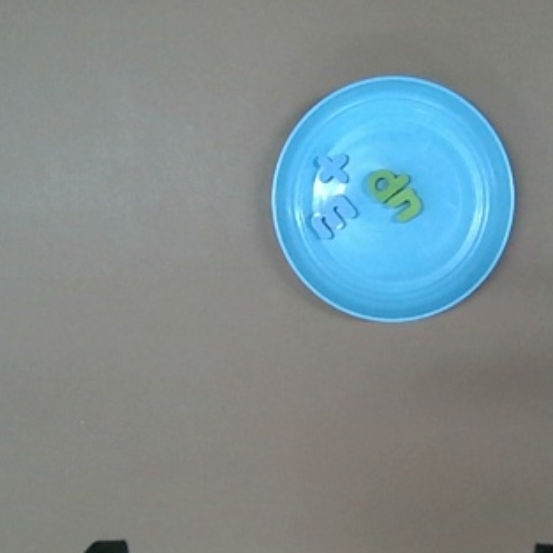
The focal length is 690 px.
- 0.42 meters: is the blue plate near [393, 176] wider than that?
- Nope.
